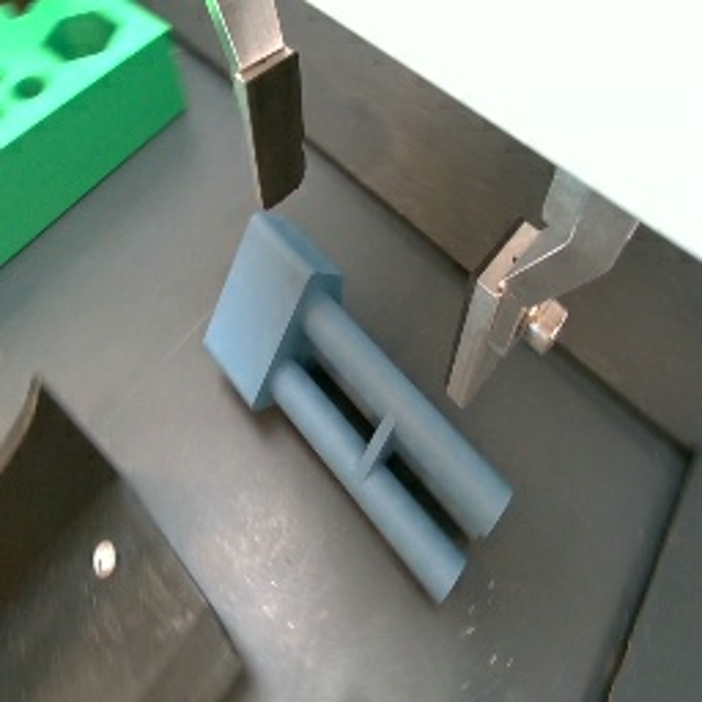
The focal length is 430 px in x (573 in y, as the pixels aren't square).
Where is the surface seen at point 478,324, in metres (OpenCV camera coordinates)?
(0.037, -0.005, 0.118)

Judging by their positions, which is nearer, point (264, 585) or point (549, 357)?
point (264, 585)

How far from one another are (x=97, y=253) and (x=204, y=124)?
117 mm

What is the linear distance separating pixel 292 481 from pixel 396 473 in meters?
0.054

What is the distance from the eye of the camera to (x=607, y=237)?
8.7 cm

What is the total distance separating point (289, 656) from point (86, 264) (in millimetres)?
226

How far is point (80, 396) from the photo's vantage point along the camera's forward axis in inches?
9.52

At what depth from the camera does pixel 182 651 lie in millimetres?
180

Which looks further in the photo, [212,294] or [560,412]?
[212,294]

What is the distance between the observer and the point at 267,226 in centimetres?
20.5

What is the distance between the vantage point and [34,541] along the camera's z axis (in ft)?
0.623

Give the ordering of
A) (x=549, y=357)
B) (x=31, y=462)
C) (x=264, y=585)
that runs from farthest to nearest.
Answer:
(x=549, y=357) → (x=264, y=585) → (x=31, y=462)

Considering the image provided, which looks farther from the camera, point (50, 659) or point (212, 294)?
point (212, 294)

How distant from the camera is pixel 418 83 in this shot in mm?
278

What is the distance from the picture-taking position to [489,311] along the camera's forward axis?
113 mm

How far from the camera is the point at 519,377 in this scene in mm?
250

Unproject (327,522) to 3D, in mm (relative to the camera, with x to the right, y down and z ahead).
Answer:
(-8, 65, 215)

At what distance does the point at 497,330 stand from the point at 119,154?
30.9 cm

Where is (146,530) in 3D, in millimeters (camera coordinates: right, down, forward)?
(-95, 65, 205)

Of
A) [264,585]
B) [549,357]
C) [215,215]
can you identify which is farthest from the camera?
[215,215]

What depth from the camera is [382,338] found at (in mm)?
260

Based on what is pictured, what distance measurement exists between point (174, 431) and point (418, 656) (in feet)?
0.493

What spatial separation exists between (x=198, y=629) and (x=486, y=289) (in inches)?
6.26
